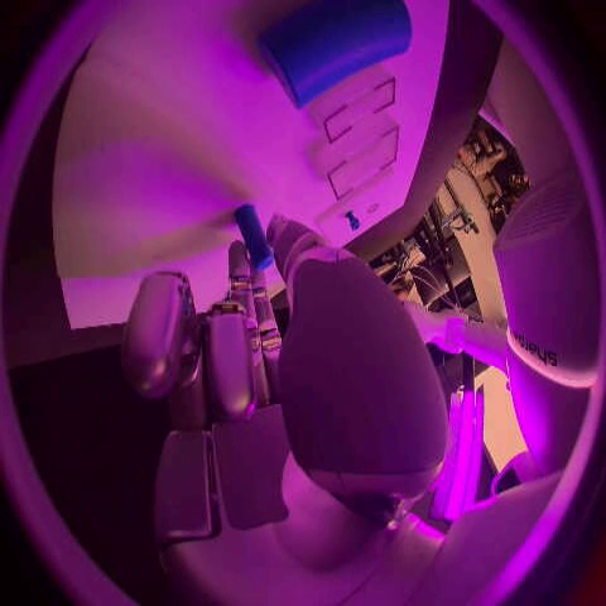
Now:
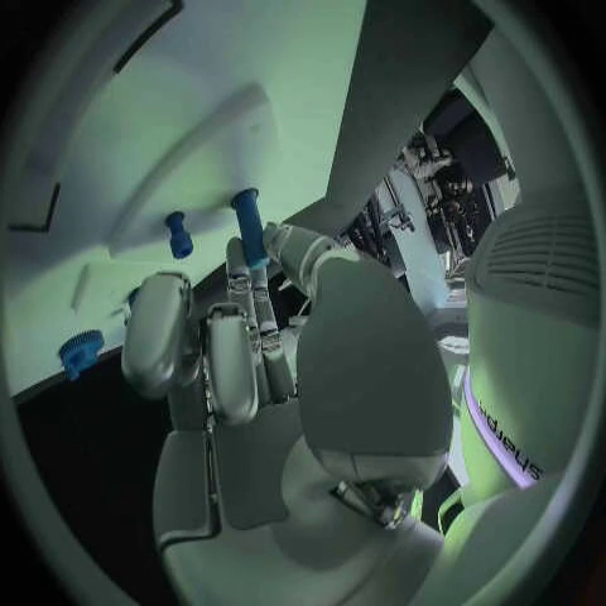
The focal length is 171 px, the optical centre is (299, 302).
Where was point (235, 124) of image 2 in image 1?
[382, 179]
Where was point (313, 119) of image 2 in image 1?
[405, 172]
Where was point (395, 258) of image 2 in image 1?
[459, 261]
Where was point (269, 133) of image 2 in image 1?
[390, 180]
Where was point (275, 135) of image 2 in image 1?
[391, 180]
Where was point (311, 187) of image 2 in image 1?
[397, 201]
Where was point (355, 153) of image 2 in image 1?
[421, 180]
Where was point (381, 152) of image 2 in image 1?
[435, 175]
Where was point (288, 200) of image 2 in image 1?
[386, 208]
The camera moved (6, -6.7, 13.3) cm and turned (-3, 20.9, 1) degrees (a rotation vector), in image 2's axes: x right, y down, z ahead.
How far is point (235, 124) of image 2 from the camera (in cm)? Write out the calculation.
Same point in image 1: (382, 179)
Lens distortion: too large to triangulate
Depth by eye ≈ 5.7 cm
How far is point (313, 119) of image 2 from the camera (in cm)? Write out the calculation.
Same point in image 1: (405, 172)
Lens distortion: too large to triangulate
Depth by eye ≈ 7.8 cm
